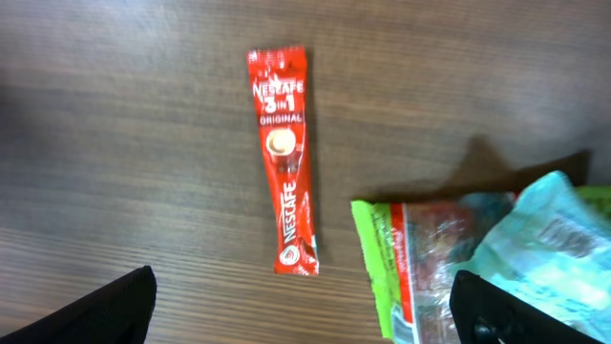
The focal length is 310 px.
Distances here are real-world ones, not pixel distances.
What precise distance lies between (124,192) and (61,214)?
2.45 inches

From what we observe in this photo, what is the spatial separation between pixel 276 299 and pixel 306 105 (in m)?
0.167

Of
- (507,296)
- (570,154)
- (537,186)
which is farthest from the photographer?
(570,154)

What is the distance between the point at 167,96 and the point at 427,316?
22.9 centimetres

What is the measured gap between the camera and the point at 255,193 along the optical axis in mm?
218

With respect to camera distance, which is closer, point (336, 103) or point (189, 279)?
point (336, 103)

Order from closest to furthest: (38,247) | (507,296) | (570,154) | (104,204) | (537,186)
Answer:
(507,296)
(537,186)
(570,154)
(104,204)
(38,247)

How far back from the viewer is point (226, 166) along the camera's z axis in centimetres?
21.0

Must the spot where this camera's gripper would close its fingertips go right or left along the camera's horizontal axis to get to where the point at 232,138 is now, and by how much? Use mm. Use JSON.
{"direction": "left", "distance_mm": 45}

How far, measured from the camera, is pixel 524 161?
0.192m

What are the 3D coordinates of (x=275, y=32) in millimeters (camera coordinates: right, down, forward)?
(-15, -77, 172)

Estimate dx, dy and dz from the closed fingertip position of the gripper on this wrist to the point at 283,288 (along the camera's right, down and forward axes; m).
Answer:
(-0.016, 0.062, 0.160)

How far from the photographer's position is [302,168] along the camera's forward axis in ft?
0.637

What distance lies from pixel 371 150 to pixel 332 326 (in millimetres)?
166

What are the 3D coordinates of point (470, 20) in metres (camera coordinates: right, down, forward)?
(0.088, -0.079, 0.162)

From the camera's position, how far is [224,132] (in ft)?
0.656

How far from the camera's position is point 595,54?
0.164 meters

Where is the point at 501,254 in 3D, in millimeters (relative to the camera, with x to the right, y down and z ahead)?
(111, 47, 171)

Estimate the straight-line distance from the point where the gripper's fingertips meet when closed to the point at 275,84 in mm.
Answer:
118

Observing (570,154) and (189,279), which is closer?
(570,154)

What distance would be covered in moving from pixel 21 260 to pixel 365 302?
29.7 cm

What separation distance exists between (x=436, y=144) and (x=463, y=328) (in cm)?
12.6

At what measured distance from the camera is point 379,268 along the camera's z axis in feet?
0.747

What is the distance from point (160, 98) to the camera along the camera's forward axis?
19.3cm

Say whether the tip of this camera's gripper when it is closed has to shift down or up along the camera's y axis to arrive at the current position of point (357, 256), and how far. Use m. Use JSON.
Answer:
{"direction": "down", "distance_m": 0.030}

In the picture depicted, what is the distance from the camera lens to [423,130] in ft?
0.619

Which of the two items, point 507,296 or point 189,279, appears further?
point 189,279
